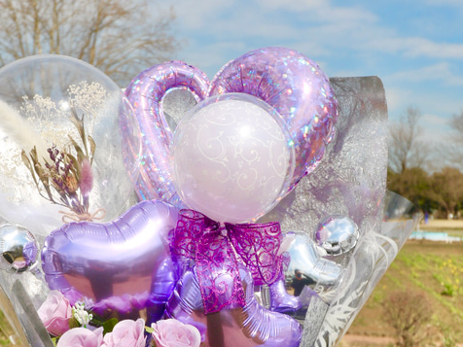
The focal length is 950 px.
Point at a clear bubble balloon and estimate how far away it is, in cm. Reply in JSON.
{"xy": [51, 143], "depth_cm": 128.2}
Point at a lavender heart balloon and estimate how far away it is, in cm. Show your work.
Location: (235, 76)
Opposite edges: (140, 126), (331, 91)
Size in the image = √((331 − 140)² + (126 − 91)²) = 194 px
Physical size ≈ 27.3 cm
Depth = focal length × physical size ÷ size in the image = 950 × 27.3 ÷ 194 = 133.7 cm
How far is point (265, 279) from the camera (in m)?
1.253
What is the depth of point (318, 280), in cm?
127.4
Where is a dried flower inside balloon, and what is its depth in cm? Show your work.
Location: (55, 144)
Opposite edges: (36, 94), (84, 220)
Size in the image = √((84 − 36)² + (220 − 94)²) = 135 px
Physical size ≈ 18.2 cm
Depth = focal length × physical size ÷ size in the image = 950 × 18.2 ÷ 135 = 128.1 cm
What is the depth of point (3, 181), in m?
1.286
